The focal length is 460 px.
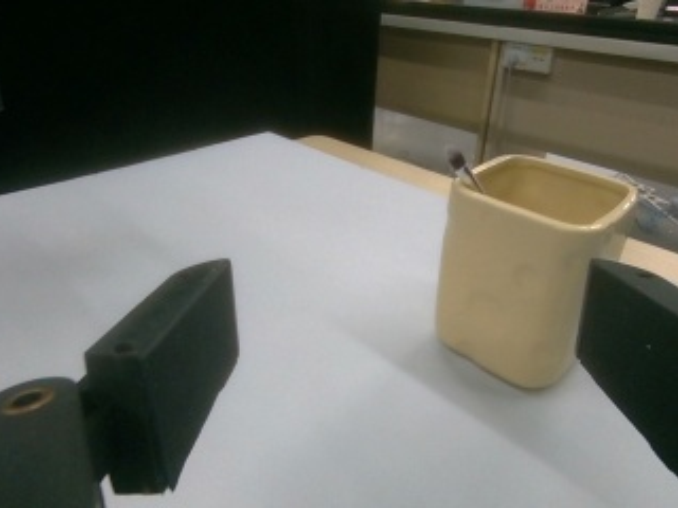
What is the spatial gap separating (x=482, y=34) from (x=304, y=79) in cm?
58.1

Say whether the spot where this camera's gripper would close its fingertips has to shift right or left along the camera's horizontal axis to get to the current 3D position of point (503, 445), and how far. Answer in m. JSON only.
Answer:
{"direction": "right", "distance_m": 0.069}

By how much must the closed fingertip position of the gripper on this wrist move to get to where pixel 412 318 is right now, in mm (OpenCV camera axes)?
(36, 39, 208)

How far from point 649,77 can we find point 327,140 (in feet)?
3.494

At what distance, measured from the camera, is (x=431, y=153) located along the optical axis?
7.198 feet

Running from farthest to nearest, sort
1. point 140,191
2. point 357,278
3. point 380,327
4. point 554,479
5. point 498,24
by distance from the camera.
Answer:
point 498,24
point 140,191
point 357,278
point 380,327
point 554,479

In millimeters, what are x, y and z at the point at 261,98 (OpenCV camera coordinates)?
(-213, -433, 1293)

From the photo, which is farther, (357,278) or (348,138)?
(348,138)

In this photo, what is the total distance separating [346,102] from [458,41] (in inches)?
19.43

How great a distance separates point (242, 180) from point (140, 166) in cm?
13.7

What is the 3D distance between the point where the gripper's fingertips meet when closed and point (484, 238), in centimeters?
13.7

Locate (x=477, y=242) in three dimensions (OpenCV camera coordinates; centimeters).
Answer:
(7.3, -0.6, 23.8)

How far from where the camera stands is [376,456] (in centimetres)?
22.9

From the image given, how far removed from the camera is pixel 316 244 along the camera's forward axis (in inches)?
16.11

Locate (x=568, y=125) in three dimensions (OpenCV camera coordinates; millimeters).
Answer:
(742, -414, 1441)

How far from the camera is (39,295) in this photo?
0.352 meters

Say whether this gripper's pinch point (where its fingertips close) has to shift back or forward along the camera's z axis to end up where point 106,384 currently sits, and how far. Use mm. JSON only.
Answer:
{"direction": "back", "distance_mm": 55}

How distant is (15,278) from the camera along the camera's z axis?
0.370 meters

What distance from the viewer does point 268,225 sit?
441 mm

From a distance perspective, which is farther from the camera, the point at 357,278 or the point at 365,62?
the point at 365,62

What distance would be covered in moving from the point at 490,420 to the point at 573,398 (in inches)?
2.09

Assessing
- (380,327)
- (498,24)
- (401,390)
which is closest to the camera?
(401,390)

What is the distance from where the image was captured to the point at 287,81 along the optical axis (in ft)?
4.457

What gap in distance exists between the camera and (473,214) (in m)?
0.234

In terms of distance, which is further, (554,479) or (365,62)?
(365,62)

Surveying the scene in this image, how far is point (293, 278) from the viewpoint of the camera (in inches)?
14.35

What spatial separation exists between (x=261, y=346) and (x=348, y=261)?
0.117 metres
